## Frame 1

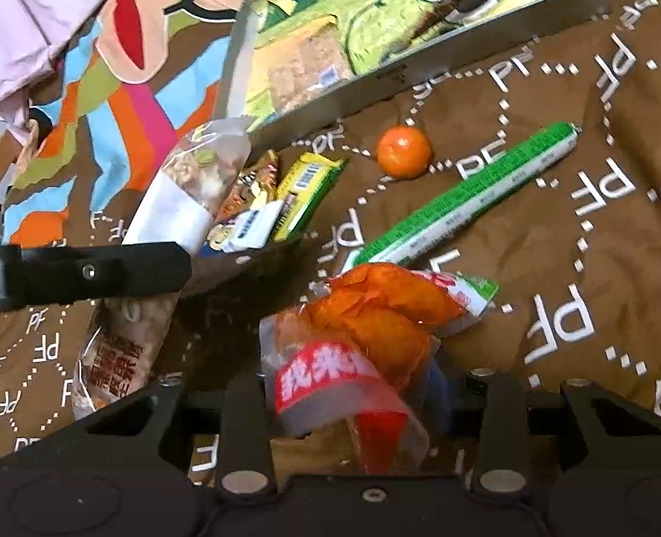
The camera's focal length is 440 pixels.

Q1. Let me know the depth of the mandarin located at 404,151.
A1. roughly 257 mm

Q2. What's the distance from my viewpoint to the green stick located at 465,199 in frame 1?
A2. roughly 202 mm

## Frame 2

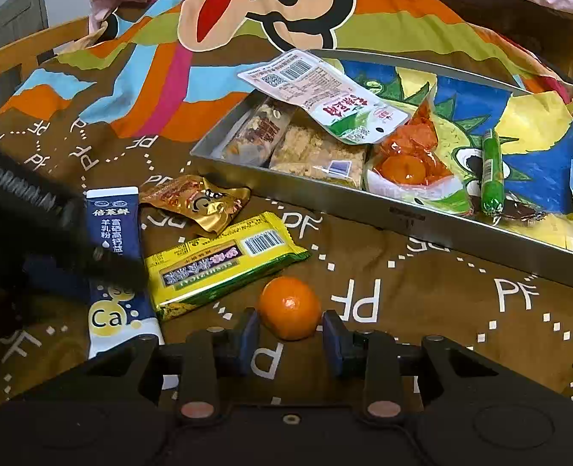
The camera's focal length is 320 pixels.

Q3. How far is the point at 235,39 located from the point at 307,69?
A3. roughly 166 mm

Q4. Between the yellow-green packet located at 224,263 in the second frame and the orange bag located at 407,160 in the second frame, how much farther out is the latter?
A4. roughly 35 mm

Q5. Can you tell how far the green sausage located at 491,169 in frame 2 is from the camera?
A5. roughly 203 mm

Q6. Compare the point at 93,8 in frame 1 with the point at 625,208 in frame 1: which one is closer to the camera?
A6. the point at 625,208 in frame 1

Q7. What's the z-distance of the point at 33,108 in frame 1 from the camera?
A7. roughly 696 mm

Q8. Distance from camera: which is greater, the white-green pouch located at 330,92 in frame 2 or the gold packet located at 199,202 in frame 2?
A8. the white-green pouch

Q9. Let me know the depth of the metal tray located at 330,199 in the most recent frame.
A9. roughly 221 mm

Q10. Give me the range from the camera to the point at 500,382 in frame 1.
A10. roughly 89 mm

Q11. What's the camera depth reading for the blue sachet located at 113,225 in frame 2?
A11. roughly 198 mm

